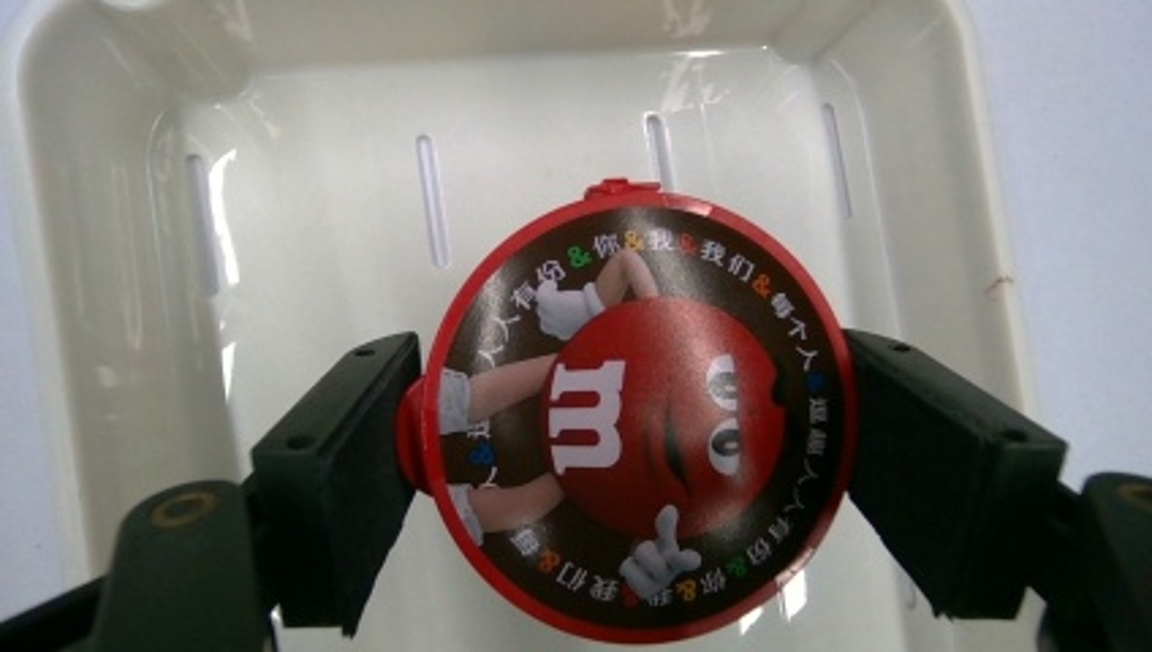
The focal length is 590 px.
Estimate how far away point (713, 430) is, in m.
0.071
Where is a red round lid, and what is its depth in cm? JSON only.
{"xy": [637, 408], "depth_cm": 7.0}
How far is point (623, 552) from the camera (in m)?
0.069
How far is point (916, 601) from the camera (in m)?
0.177
